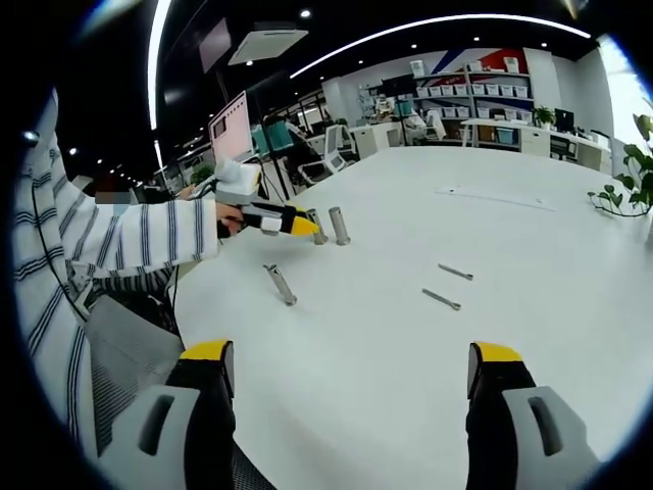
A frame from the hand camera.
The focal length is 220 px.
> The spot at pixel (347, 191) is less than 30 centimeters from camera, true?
No
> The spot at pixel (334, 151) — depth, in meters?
2.321 meters
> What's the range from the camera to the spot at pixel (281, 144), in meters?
1.716 meters
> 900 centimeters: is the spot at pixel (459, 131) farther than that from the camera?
No
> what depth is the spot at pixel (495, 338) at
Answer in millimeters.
160 millimeters
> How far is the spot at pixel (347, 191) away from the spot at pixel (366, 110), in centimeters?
580.4 centimeters
